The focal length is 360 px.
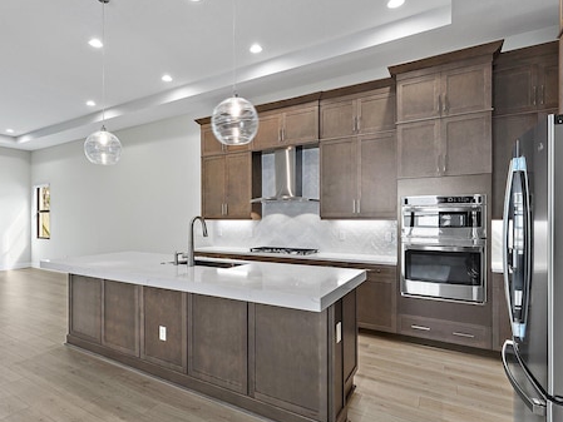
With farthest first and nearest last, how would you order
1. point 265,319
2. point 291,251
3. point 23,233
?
point 23,233, point 291,251, point 265,319

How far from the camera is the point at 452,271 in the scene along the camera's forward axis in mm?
3639

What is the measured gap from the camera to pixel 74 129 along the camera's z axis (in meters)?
6.91

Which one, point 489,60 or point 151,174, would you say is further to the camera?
point 151,174

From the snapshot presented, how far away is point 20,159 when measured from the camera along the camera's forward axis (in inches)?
340

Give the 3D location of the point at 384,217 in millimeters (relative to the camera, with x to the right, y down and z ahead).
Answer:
(1140, 79, 4200)

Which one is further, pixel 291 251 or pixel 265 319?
pixel 291 251

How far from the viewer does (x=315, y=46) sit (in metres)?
4.28

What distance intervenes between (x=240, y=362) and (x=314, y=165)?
3.12 metres

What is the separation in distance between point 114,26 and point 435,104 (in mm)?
3389

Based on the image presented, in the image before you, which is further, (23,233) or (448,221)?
(23,233)

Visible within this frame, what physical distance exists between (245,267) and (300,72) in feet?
9.14

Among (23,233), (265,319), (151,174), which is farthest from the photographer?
(23,233)

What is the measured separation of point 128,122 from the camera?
652 centimetres

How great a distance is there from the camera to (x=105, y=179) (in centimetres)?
728

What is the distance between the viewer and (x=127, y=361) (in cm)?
291

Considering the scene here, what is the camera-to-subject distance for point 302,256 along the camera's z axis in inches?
174

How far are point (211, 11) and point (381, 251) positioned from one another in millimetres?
3285

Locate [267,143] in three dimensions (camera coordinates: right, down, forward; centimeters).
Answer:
(-21, -92, 489)

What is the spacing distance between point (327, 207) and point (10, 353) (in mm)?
3750

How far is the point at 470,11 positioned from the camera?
3.40 meters

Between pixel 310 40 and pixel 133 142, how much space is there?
14.1 ft

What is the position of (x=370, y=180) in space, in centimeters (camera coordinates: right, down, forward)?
(100, -34, 428)
